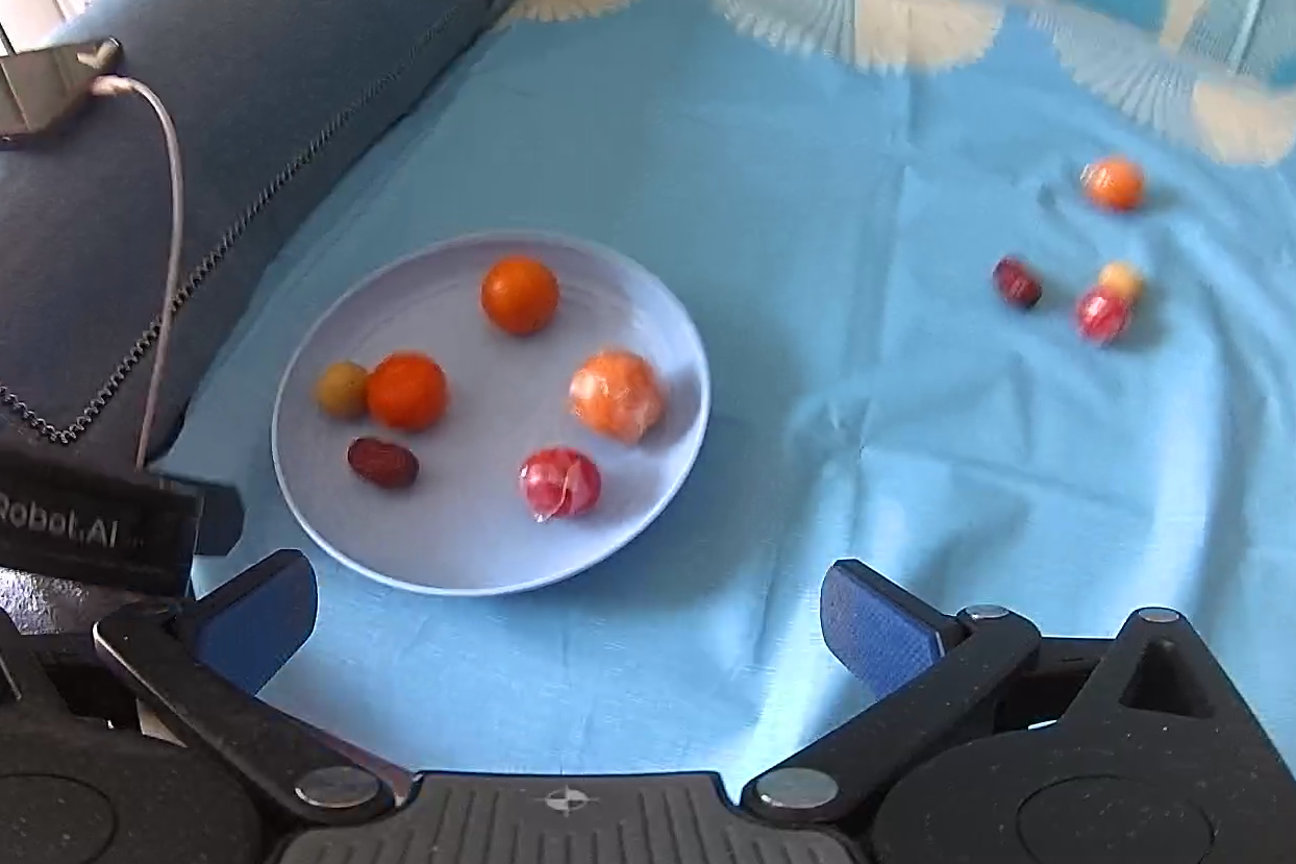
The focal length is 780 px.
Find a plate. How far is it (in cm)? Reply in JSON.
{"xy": [457, 534], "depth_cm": 32.7}
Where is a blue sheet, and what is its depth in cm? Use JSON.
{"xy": [1221, 468], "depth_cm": 29.1}
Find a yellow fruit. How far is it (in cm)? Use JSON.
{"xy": [342, 388], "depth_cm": 36.0}
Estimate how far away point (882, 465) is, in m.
0.329
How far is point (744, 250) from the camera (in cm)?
42.2
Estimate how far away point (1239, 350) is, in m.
0.331
